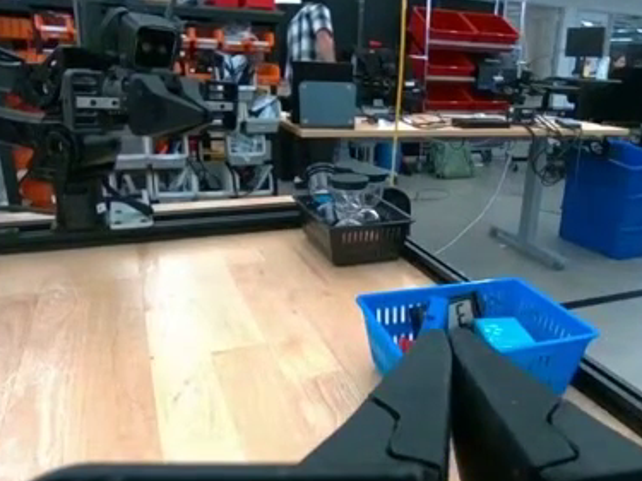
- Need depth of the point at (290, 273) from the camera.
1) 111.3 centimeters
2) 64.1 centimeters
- 2) 64.1 centimeters
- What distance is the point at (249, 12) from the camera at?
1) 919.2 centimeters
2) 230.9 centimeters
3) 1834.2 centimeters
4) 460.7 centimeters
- 2) 230.9 centimeters
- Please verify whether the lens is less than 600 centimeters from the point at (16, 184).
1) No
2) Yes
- 2) Yes
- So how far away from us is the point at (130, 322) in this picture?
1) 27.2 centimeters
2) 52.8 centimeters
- 2) 52.8 centimeters
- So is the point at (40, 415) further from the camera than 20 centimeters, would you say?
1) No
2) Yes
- 2) Yes
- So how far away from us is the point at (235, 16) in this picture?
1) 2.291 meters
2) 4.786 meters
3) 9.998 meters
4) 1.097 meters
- 1) 2.291 meters
